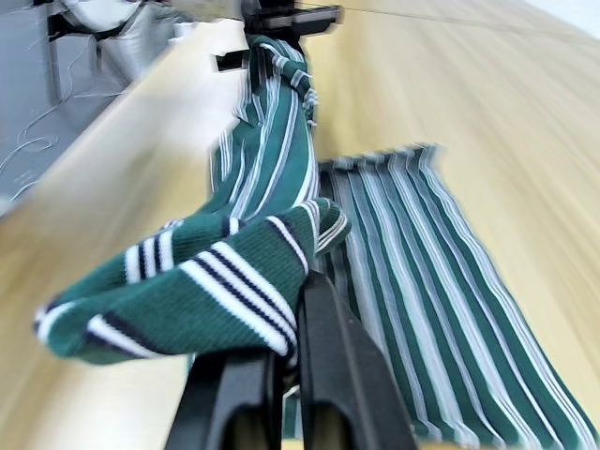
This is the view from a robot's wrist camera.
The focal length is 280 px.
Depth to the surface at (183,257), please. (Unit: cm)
around 6.8cm

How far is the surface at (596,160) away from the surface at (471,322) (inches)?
around 12.4in

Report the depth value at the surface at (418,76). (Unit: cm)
around 47.3cm

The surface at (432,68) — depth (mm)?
around 494mm

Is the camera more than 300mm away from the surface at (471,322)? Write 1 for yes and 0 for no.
0

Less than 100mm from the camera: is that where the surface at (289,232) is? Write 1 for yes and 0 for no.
1

